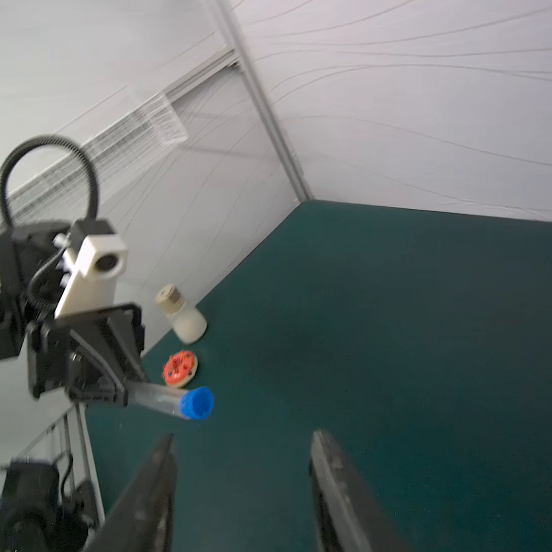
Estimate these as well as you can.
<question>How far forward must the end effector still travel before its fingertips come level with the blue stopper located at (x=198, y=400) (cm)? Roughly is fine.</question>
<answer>9</answer>
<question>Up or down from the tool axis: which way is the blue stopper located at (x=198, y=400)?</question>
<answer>down</answer>
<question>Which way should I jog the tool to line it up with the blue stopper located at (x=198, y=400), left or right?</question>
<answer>left</answer>
